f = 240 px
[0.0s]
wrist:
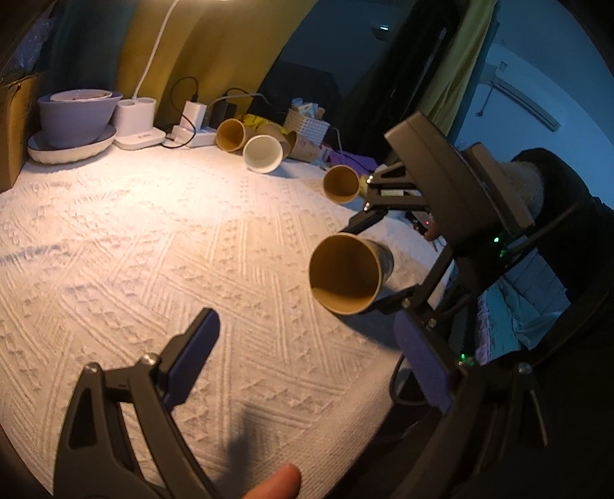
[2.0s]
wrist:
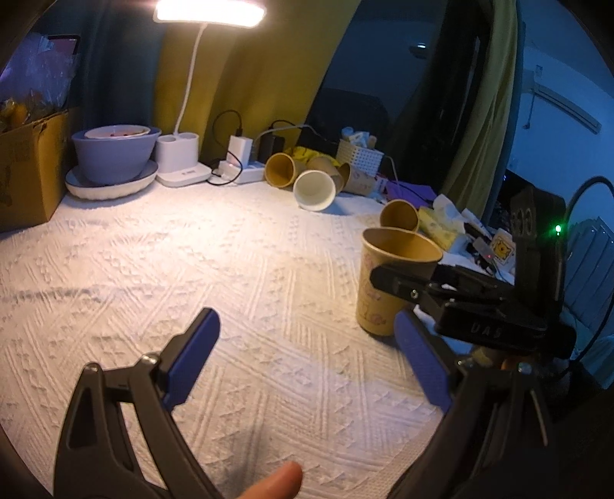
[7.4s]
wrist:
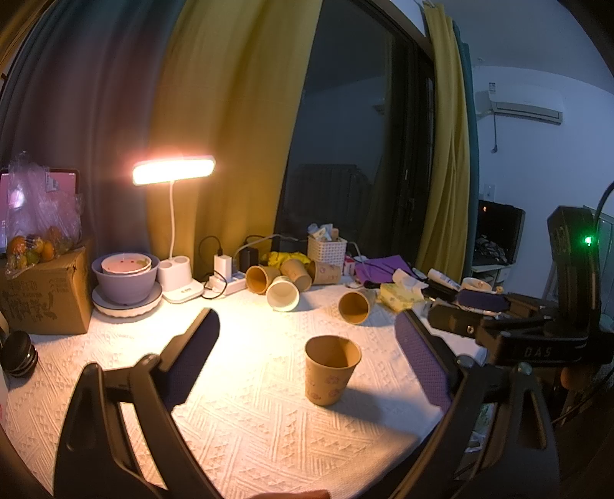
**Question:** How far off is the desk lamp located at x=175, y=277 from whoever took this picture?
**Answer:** Estimated at 49.1 centimetres.

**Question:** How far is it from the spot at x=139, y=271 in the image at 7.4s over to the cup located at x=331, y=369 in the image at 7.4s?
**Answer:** Straight line: 39.1 centimetres.

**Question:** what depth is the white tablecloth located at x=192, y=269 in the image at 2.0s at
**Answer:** About 20.7 centimetres from the camera.

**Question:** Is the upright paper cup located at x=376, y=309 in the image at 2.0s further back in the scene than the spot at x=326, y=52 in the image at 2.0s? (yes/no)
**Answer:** No.

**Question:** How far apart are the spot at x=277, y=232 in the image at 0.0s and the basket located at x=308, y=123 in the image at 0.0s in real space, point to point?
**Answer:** Estimated: 42.8 centimetres.

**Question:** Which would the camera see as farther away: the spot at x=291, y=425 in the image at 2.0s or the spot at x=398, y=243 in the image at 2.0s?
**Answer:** the spot at x=398, y=243 in the image at 2.0s

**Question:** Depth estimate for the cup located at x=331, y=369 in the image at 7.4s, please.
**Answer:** The cup located at x=331, y=369 in the image at 7.4s sits about 23.7 centimetres away.

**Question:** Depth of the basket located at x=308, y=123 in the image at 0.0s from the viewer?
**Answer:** Approximately 56.6 centimetres.

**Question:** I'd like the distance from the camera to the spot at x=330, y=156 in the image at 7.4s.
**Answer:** I'd estimate 101.1 centimetres.

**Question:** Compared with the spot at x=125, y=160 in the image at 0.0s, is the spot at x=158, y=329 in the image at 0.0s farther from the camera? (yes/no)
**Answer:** No.

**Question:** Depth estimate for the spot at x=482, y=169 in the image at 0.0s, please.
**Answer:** That's 12.8 centimetres.

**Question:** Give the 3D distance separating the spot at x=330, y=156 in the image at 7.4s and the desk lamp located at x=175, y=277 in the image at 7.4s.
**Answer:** That's roughly 83.0 centimetres.

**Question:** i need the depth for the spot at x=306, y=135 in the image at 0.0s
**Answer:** 58.8 centimetres from the camera.

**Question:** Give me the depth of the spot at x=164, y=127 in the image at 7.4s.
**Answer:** Close to 38.4 centimetres.

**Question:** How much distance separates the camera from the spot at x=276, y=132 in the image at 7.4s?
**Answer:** 55.9 centimetres from the camera.

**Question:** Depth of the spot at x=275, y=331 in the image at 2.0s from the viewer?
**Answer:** Roughly 18.0 centimetres.

